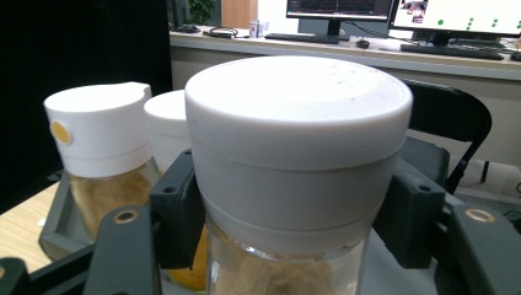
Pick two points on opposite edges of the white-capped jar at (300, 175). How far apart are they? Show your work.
Real span ≈ 5.0 cm
Edges: (195, 175), (391, 175)
Span in the image = 391 − 195 = 196 px
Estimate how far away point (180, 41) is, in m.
1.651
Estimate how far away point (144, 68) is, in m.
1.461
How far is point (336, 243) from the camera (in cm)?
6.8
